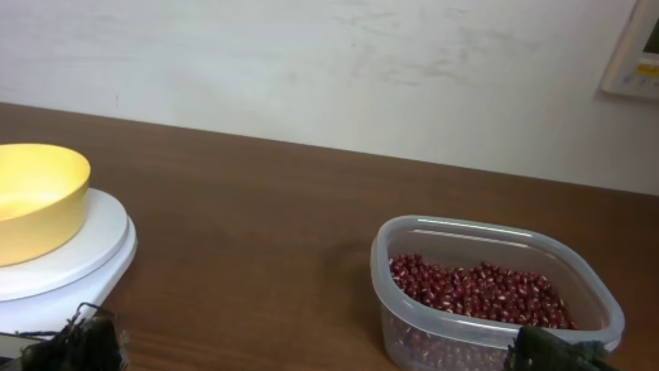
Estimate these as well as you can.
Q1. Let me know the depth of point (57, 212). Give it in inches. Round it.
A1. Maybe 11 inches.

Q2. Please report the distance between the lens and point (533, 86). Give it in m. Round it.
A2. About 0.56 metres.

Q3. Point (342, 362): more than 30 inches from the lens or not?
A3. no

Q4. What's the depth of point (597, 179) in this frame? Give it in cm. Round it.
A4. 62 centimetres from the camera.

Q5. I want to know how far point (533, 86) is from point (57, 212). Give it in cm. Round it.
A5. Just about 56 centimetres.

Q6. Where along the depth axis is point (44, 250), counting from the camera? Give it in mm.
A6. Maybe 284 millimetres.

